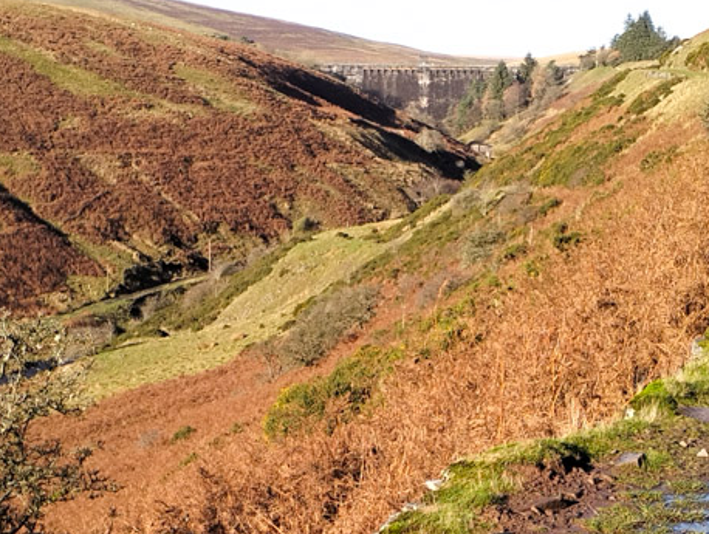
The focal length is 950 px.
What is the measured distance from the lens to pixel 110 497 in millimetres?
21969

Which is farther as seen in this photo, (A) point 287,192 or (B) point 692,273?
(A) point 287,192

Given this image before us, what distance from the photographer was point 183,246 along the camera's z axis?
64.5 m

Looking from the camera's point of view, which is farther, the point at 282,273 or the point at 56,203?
the point at 56,203

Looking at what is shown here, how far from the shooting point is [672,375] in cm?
1209

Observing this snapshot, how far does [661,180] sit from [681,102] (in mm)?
15531

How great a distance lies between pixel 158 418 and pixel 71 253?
33.3m

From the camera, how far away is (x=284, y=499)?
14.2m

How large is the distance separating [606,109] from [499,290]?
94.6 ft

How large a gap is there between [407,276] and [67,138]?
146 feet

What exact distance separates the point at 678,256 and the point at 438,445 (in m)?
6.45

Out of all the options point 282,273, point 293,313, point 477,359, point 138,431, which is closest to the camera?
point 477,359

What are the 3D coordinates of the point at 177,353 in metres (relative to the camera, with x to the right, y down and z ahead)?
(-7.71, 3.78, 40.75)

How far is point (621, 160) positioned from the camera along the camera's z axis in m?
34.0

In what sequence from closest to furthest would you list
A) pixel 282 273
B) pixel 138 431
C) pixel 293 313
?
pixel 138 431, pixel 293 313, pixel 282 273

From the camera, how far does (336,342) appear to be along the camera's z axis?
29748 millimetres

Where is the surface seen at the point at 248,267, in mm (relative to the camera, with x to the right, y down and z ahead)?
(-6131, 67, 54771)

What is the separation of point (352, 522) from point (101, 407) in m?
24.3

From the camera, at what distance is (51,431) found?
3175 cm

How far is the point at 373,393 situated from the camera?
808 inches

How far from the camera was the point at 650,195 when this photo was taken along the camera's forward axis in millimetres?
22403

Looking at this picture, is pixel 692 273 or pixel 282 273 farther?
pixel 282 273

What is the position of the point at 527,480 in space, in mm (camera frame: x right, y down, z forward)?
(1655, 2052, 9001)
